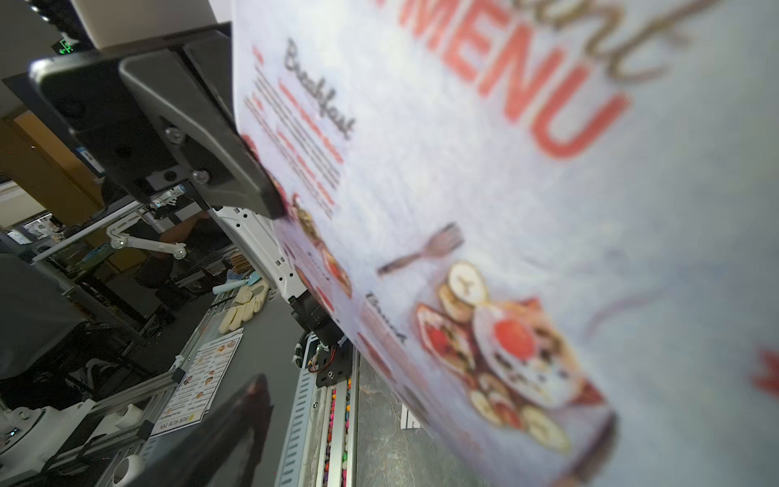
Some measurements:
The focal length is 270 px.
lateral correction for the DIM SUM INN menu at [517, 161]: right
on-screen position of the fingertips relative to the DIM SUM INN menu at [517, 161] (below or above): below
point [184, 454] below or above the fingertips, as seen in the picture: below
